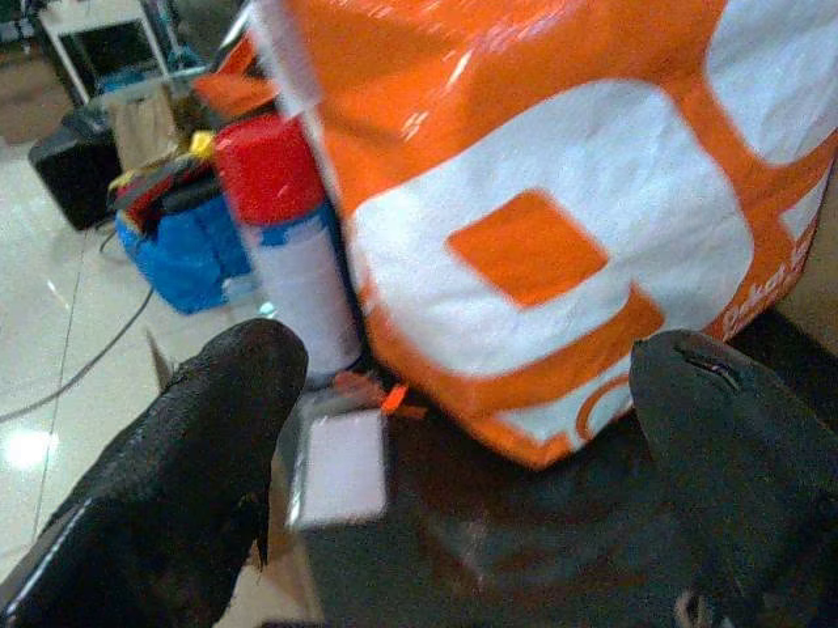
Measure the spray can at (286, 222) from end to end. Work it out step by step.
Physical span ≈ 18.6 cm
Opposite edges: (249, 120), (341, 369)
Apparent span = √((341 − 249)² + (369 − 120)²) = 265 px
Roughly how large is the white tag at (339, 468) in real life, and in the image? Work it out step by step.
Physical span ≈ 6.1 cm
Opposite edges: (295, 470), (384, 467)
Apparent span = √((384 − 295)² + (470 − 467)²) = 89 px
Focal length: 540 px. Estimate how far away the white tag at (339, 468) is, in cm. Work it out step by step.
Distance = focal length × physical span / apparent span = 540 × 6.1 / 89 = 37.0 cm
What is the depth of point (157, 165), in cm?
137.3
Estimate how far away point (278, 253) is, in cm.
34.7
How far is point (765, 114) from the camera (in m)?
0.252
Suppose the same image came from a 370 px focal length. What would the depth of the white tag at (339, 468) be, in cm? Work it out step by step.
Distance = focal length × physical span / apparent span = 370 × 6.1 / 89 = 25.4 cm
